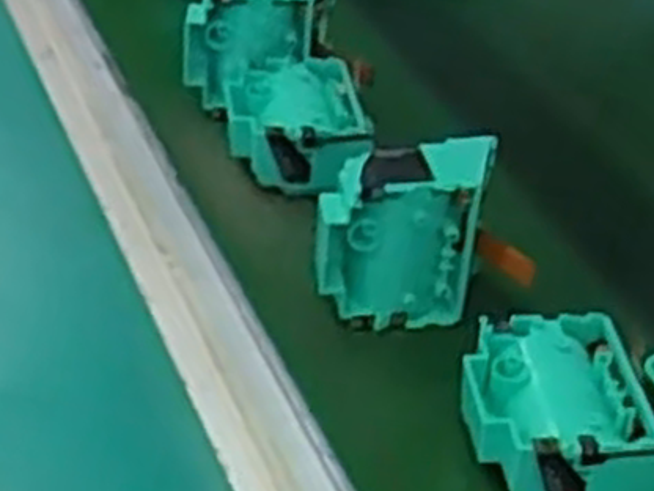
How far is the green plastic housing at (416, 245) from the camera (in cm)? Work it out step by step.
Edges: (416, 146), (416, 330)
Physical size ≈ 8.0 cm
Size in the image = 330 − 146 = 184 px
Focal length ≈ 1260 px
Distance from the camera = focal length × physical size / size in the image = 1260 × 8.0 / 184 = 54.8 cm
